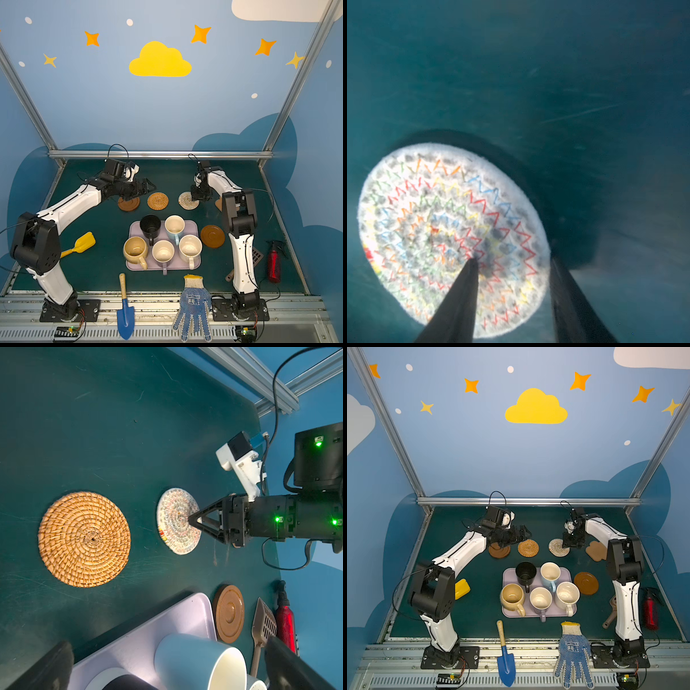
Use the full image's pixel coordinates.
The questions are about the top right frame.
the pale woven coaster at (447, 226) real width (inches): 4.0
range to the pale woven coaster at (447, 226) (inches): 3.5
